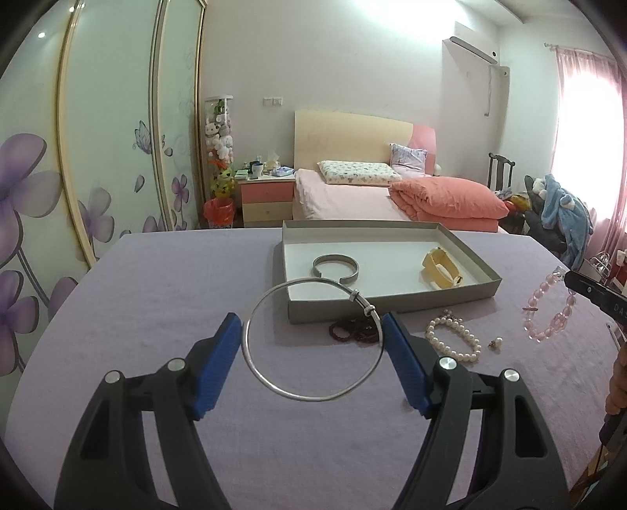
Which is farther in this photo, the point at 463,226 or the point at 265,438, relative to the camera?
the point at 463,226

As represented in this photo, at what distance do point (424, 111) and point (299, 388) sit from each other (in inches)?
107.66

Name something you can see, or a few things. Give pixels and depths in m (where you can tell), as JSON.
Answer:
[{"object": "bed", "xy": [353, 192], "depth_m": 1.661}, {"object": "grey cuff bracelet", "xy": [336, 267]}, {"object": "pearl bracelet", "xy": [455, 339]}, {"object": "dark red bead bracelet", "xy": [355, 330]}, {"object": "small earring", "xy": [496, 343], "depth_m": 0.224}, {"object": "grey tray", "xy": [392, 304], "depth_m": 0.267}]

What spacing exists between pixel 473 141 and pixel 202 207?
10.463ft

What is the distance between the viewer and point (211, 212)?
182.0cm

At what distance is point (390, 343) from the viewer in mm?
102

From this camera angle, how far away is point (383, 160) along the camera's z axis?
218.1 cm

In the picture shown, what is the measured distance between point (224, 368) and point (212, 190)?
7.208 ft

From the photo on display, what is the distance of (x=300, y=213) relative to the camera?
1.62 meters

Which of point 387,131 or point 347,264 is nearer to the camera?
point 347,264

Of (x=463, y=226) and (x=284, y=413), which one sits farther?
(x=463, y=226)

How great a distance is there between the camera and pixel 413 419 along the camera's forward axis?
165 millimetres

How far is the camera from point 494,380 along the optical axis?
2.43 inches

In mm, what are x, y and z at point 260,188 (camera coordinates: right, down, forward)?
(-433, -551, 1897)

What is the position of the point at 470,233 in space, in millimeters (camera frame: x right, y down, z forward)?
(404, -57, 518)

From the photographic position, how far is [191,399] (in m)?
0.06

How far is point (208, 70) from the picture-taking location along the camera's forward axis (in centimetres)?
154.2

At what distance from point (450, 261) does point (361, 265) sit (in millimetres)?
148
